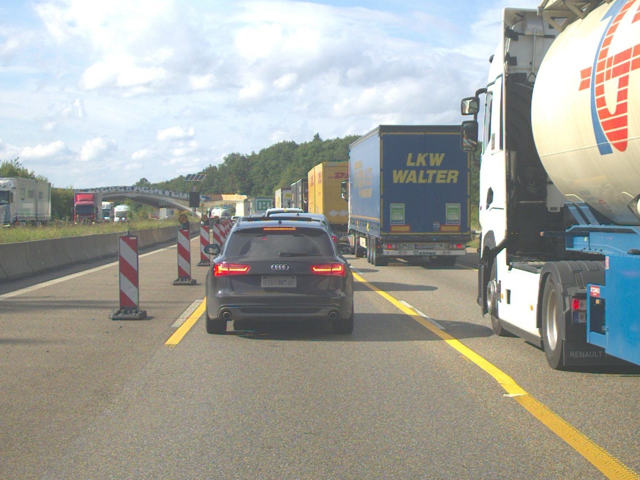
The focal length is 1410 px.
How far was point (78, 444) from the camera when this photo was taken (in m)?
9.22

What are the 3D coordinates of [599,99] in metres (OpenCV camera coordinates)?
(2.36, -1.18, 11.95)

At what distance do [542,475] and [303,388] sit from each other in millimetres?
4306

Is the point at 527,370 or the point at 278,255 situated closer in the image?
the point at 527,370

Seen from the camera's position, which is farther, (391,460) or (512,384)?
(512,384)

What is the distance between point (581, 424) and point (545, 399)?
1336mm

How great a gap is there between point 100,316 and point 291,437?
11084 millimetres

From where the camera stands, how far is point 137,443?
9.31 m

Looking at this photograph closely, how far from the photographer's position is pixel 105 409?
36.0ft

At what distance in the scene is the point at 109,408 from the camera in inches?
433

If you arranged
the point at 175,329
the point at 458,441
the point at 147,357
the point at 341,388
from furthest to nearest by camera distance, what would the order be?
the point at 175,329, the point at 147,357, the point at 341,388, the point at 458,441

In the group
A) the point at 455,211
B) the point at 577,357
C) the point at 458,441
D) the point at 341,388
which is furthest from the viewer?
the point at 455,211

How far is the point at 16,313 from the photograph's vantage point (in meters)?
20.9

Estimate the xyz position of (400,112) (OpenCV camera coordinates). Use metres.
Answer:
(2.22, -3.53, 39.17)

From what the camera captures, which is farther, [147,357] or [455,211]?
[455,211]

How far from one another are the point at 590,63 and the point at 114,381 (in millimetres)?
5127

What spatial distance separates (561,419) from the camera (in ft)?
34.7

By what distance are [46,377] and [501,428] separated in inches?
186

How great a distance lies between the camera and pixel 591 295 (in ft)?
43.5

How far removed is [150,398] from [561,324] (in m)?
4.37

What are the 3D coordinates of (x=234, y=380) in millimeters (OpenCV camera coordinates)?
(-789, 1285, 12976)

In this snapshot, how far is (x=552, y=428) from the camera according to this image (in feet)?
33.4

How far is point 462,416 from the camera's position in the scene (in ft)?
34.8
